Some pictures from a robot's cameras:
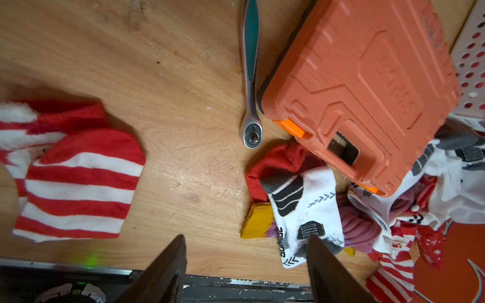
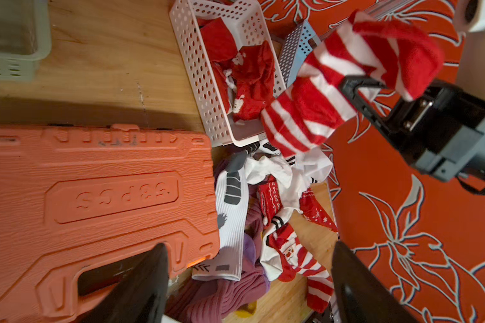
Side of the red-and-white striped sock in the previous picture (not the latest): left.
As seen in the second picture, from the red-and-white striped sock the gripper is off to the left.
